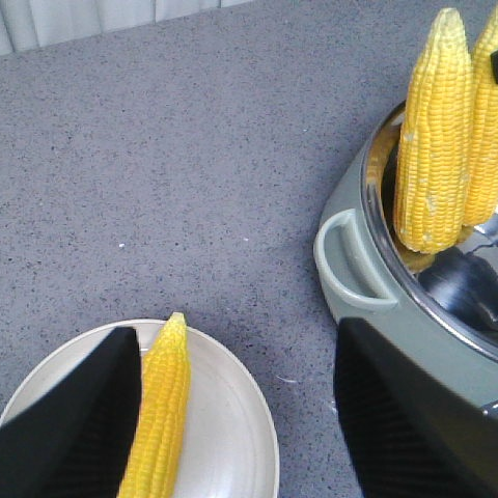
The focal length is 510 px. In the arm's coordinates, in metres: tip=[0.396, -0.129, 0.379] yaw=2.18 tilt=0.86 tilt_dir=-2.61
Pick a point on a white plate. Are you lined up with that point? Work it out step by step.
White plate: at (229, 457)
Going straight down, the gripper lands at: (189, 450)
Gap right in the image ≈ 0.029 m
Gap up in the image ≈ -0.003 m
Image right, in the arm's axes = (cos(yaw), sin(yaw)) = (cos(2.18), sin(2.18)) = (-0.572, 0.820)
Image up, in the arm's axes = (-sin(yaw), cos(yaw)) = (-0.820, -0.572)
Move = gap right * image right + gap up * image up = 0.029 * (-0.572, 0.820) + (-0.003) * (-0.820, -0.572) = (-0.014, 0.025) m
Goal = tip + move = (0.396, -0.129) + (-0.014, 0.025) = (0.382, -0.104) m
Length of the move = sqrt((-0.014)^2 + 0.025^2) = 0.029 m
Lined up (within 0.02 m)? 0.029 >= 0.02, so no
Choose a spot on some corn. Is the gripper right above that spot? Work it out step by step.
Corn: at (432, 170)
Going straight down, the gripper lands at: (189, 450)
Gap right in the image ≈ 0.159 m
Gap up in the image ≈ 0.176 m
Image right, in the arm's axes = (cos(yaw), sin(yaw)) = (cos(2.18), sin(2.18)) = (-0.572, 0.820)
Image up, in the arm's axes = (-sin(yaw), cos(yaw)) = (-0.820, -0.572)
Move = gap right * image right + gap up * image up = 0.159 * (-0.572, 0.820) + 0.176 * (-0.820, -0.572) = (-0.235, 0.030) m
Goal = tip + move = (0.396, -0.129) + (-0.235, 0.030) = (0.161, -0.099) m
Length of the move = sqrt((-0.235)^2 + 0.030^2) = 0.237 m
Lined up (within 0.02 m)? 0.237 >= 0.02, so no
